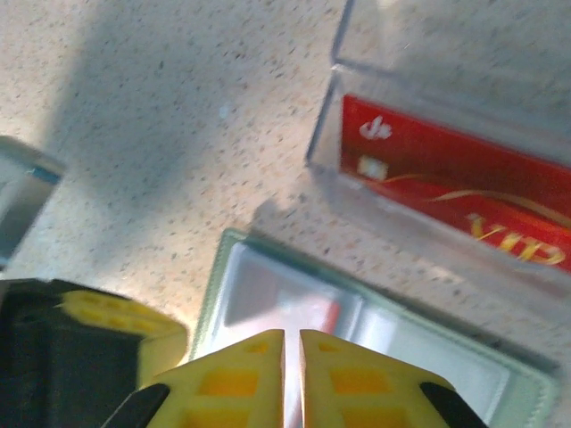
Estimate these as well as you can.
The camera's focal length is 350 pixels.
Q1. Which way must you shift to be aligned with the red VIP card near (506, 196): left or right?
A1. Right.

Q2. in the cam frame, jaws up or down toward the red VIP card near (506, 196)
A2. Up.

